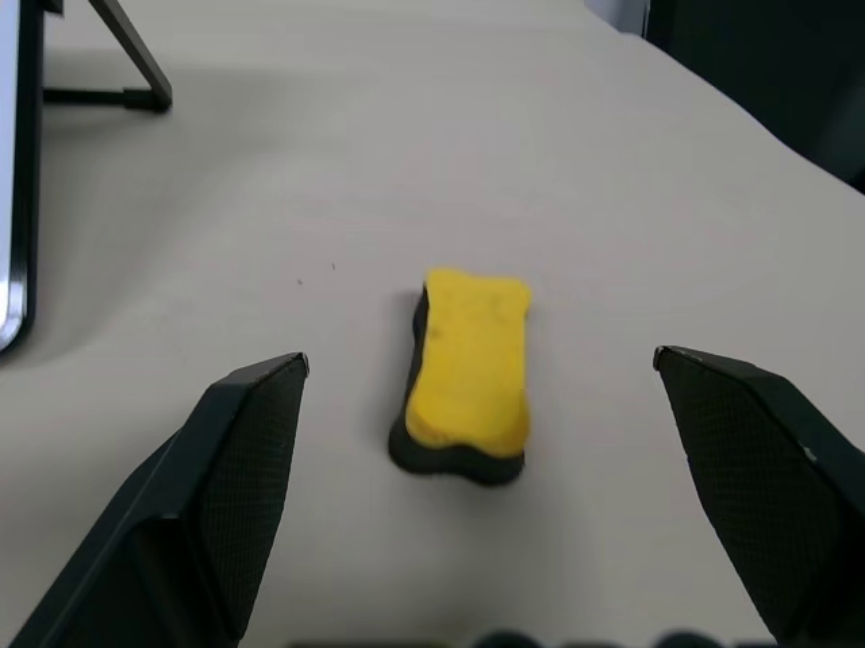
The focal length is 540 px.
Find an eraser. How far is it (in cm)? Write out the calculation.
Location: (465, 380)
Endpoints: (411, 367), (524, 386)
Span in pixels = sqrt((524 - 411)**2 + (386 - 367)**2) = 115 px
Physical span ~ 3.2 cm
Distance from the camera = focal length * physical span / span in pixels = 540 * 3.2 / 115 = 15.0 cm
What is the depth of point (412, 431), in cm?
13.4
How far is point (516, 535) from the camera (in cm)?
12.9
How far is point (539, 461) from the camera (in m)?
0.14
